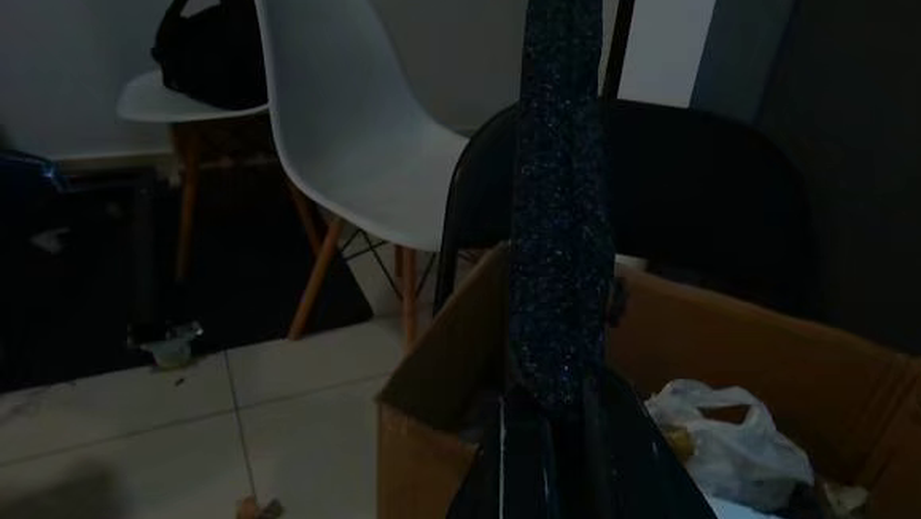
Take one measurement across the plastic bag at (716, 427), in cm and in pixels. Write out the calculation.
Actual size ≈ 15.1 cm
Opposite edges: (679, 381), (782, 506)
Size in the image = sqrt((782 - 679)^2 + (506 - 381)^2) = 162 px
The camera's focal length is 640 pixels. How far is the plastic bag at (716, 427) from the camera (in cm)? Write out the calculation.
Distance = focal length * actual size / size in the image = 640 * 15.1 / 162 = 59.7 cm
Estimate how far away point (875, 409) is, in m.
0.689
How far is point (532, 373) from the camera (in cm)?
10.0
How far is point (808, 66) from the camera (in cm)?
82.2
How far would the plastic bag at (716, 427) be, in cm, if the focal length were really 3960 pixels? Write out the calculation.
Distance = focal length * actual size / size in the image = 3960 * 15.1 / 162 = 369.1 cm
